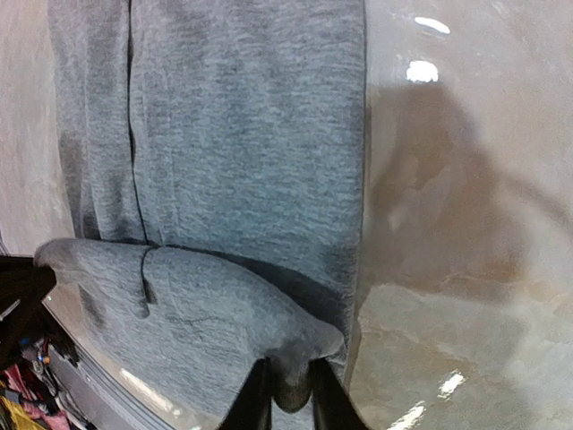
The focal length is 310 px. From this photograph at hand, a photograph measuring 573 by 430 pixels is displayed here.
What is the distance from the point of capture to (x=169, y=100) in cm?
12.4

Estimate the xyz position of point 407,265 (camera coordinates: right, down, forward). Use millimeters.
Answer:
(46, 20, 110)

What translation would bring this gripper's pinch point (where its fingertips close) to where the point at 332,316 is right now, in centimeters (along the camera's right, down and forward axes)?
(1.7, -1.0, 2.8)

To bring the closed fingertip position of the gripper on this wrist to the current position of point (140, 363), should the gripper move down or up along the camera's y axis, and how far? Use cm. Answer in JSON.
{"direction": "down", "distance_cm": 6.0}

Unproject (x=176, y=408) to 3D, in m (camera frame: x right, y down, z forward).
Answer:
(-0.108, 0.189, 0.242)

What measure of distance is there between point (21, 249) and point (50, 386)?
46.2 cm

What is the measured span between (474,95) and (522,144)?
0.02 meters

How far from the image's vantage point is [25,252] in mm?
313

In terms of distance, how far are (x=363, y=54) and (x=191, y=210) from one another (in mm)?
98

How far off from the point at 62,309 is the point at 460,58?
442 mm

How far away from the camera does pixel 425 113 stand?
9.1 cm

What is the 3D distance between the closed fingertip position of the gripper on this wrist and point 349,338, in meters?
0.04

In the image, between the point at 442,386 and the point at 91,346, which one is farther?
the point at 91,346

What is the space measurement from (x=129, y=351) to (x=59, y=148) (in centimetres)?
15.9

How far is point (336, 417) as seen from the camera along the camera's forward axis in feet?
0.20

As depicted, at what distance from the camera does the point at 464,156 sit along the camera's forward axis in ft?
0.29

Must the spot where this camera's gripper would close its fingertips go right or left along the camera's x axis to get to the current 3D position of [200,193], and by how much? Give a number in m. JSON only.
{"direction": "left", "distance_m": 0.040}

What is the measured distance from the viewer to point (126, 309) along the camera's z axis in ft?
0.56

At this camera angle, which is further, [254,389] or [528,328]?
[528,328]

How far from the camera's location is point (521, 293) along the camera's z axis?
93mm

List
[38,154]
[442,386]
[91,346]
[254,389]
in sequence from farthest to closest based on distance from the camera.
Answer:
[91,346] → [38,154] → [442,386] → [254,389]

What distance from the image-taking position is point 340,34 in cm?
8.6

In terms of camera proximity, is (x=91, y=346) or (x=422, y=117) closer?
(x=422, y=117)

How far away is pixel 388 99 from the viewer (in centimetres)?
9.5

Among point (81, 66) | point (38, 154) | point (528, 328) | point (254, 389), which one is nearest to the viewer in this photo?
point (254, 389)

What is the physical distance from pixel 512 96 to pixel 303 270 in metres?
0.10

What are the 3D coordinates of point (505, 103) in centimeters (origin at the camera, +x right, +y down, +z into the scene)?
(7.1, -3.6, 7.8)
